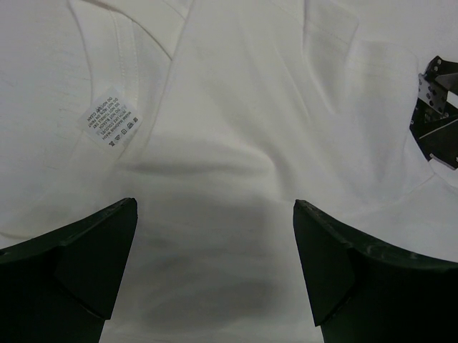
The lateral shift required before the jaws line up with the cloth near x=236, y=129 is 13 mm to the right.
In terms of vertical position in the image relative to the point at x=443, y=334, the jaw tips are further up.
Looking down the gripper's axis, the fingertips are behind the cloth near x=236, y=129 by 51 mm.
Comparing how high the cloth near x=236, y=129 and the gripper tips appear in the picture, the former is higher.
